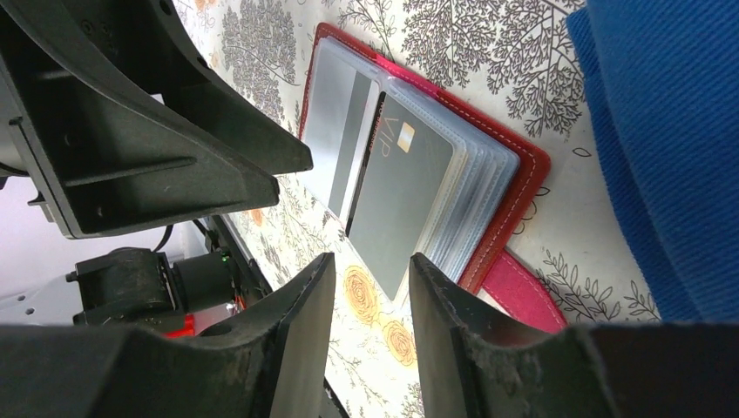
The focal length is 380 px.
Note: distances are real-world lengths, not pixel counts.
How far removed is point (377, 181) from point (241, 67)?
0.224m

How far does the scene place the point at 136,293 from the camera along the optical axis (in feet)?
1.180

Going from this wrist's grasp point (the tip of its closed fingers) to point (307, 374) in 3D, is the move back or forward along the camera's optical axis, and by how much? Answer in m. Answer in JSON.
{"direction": "back", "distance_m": 0.060}

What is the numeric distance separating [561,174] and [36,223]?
73.2 cm

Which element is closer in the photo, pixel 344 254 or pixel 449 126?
pixel 449 126

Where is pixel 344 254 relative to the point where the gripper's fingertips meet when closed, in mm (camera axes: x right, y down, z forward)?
(-18, 9, 102)

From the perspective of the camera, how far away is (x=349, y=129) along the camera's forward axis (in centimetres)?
20.1

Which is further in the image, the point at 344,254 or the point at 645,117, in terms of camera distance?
the point at 344,254

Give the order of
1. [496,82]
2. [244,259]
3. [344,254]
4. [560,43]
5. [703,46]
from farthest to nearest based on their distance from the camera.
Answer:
1. [244,259]
2. [344,254]
3. [496,82]
4. [560,43]
5. [703,46]

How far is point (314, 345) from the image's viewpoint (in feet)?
0.327

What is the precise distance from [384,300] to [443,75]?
0.131 metres

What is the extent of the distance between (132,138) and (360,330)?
6.90 inches

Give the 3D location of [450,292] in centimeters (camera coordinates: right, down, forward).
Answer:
(2.0, 2.1, 10.0)

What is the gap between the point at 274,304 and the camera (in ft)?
0.301

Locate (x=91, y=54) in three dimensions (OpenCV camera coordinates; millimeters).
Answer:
(-104, -58, 137)

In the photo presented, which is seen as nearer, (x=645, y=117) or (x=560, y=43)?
(x=645, y=117)

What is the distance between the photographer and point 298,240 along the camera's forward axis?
0.306 metres

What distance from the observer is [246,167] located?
0.496ft

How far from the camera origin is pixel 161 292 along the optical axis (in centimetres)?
37.1

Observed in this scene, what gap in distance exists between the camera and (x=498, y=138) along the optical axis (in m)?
0.140

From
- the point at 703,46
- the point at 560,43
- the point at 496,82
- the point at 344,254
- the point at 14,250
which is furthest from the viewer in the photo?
the point at 14,250

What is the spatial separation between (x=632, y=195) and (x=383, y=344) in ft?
0.566

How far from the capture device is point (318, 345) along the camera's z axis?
0.106m

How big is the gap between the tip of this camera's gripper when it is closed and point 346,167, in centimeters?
7.7

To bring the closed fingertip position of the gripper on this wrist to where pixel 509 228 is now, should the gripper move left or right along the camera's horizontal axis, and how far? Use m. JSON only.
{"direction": "right", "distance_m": 0.053}

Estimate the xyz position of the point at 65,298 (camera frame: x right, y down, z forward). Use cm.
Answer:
(-28.3, 7.8, 34.3)

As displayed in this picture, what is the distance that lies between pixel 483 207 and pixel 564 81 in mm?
50
